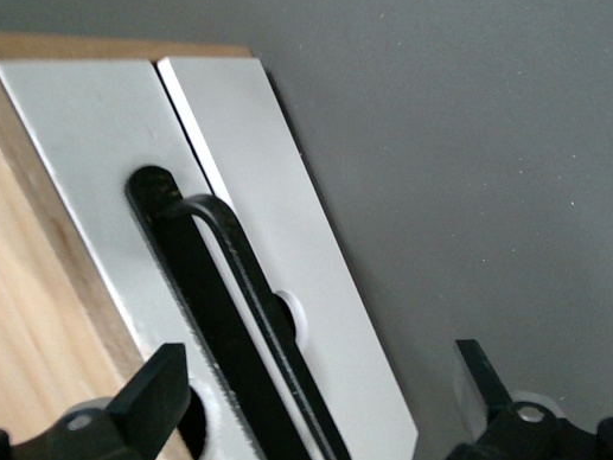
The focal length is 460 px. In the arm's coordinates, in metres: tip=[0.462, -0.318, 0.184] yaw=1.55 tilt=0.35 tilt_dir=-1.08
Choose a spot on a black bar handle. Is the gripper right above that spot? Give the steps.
Black bar handle: pixel (240, 311)
Where the gripper would land: (417, 216)
Gap right in the image ≈ -0.065 m
Gap up in the image ≈ -0.012 m
Image right, in the arm's axes = (cos(yaw), sin(yaw)) = (cos(1.55), sin(1.55)) = (0.021, 1.000)
Image up, in the arm's axes = (-sin(yaw), cos(yaw)) = (-1.000, 0.021)
Move = gap right × image right + gap up × image up = -0.065 × (0.021, 1.000) + (-0.012) × (-1.000, 0.021) = (0.011, -0.065) m
Target = tip + move = (0.462, -0.318) + (0.011, -0.065) = (0.473, -0.383) m
Length of the move = √(0.011² + (-0.065)²) = 0.066 m
Lined up (within 0.02 m)? 0.066 ≥ 0.02, so no
